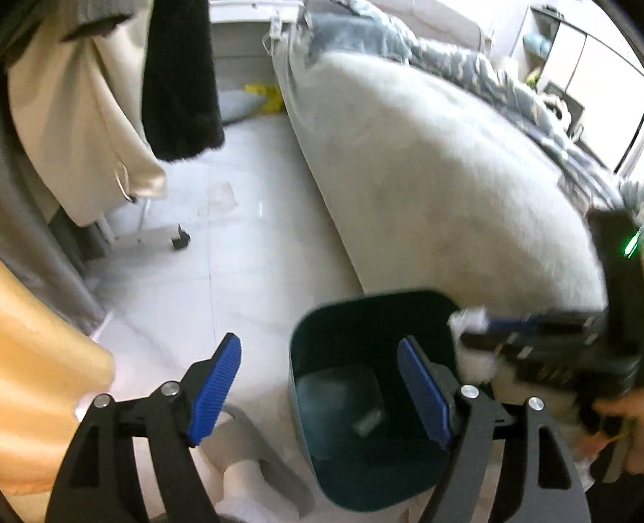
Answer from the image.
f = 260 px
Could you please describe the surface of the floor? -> The floor is pale and shiny, with faint tile lines.
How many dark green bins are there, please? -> One
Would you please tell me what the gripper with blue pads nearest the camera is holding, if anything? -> It isn't holding anything; its jaws are open, with one of them over the dark green bin.
Okay, the wheeled clothes rack at (x=180, y=240) versus the point at (x=496, y=265): which one's closer to the camera? -> the point at (x=496, y=265)
